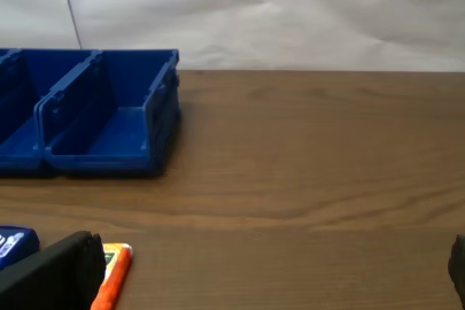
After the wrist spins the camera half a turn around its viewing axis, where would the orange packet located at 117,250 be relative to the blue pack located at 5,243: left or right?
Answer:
Left.
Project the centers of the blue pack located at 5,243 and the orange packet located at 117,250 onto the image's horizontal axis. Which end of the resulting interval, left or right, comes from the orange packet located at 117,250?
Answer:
Right.
